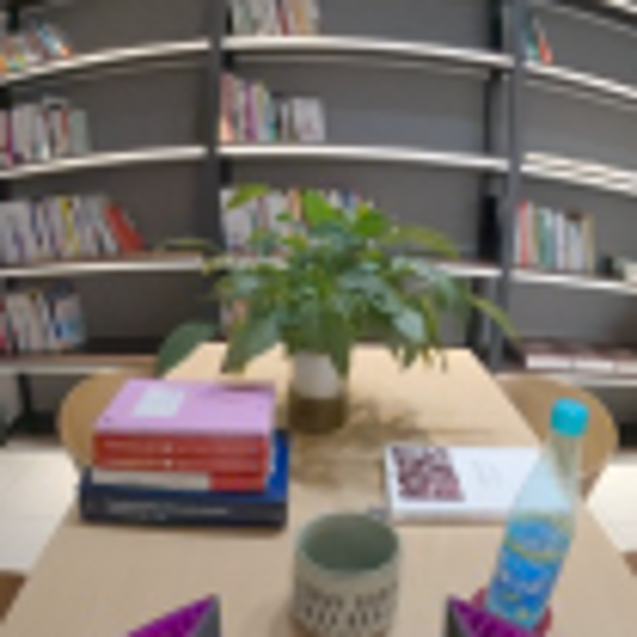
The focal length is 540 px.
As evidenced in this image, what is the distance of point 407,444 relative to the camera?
29.52 inches

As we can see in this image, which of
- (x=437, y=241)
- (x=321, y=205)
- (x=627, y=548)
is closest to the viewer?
(x=321, y=205)

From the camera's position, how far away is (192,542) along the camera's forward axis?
555 mm

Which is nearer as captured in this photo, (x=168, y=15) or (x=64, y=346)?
(x=168, y=15)

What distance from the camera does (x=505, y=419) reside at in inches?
34.80

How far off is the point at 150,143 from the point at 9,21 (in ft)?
3.405

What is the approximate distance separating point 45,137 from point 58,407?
1318 mm

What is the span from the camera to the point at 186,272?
2257 millimetres

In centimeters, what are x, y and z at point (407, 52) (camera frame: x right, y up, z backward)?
(30.8, 97.0, -173.7)

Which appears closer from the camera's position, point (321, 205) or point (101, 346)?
point (321, 205)

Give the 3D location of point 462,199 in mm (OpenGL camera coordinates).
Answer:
(601, 519, -2180)

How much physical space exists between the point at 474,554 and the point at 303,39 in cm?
174.1

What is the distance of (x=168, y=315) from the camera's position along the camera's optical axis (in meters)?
2.312

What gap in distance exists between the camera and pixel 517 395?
114.3 centimetres

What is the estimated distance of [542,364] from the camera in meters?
2.014

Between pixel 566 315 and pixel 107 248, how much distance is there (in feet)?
6.611

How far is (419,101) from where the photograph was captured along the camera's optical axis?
205.4cm

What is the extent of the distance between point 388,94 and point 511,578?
2.004m

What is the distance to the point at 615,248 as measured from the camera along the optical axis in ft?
7.130

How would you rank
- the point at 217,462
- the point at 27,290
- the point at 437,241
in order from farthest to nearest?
the point at 27,290
the point at 437,241
the point at 217,462

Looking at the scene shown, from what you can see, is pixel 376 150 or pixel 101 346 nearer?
pixel 376 150

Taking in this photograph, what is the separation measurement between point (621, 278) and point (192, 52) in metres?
1.922

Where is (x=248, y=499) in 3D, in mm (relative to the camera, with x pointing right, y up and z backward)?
(-80, -200, -571)
